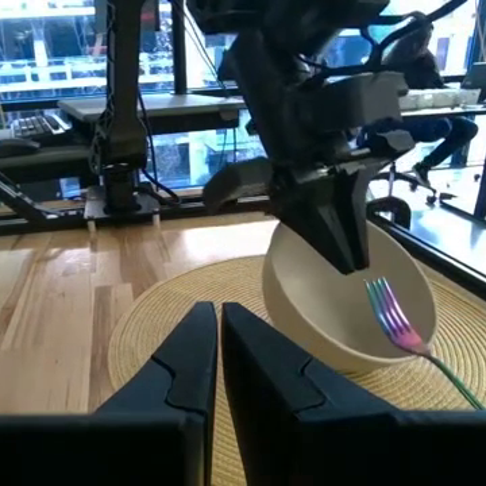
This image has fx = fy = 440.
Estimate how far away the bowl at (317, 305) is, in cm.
36.9
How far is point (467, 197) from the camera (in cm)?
341.1
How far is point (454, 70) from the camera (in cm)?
345.7
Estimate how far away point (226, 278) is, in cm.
52.6
